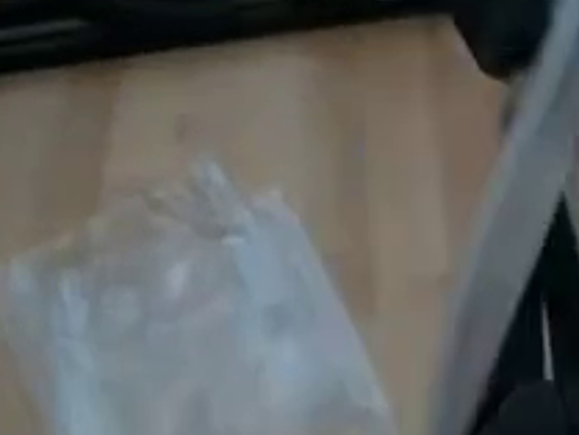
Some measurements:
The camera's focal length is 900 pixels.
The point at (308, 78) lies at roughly 626 mm from the camera.
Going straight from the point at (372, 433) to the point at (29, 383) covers 194 mm.
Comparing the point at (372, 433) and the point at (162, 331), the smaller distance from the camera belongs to the point at (372, 433).
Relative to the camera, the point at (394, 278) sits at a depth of 506 mm.
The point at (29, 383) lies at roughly 520 mm from the camera.
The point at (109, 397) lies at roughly 501 mm from the camera.
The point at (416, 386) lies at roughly 462 mm from the camera.
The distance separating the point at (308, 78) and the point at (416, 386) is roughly 251 mm.
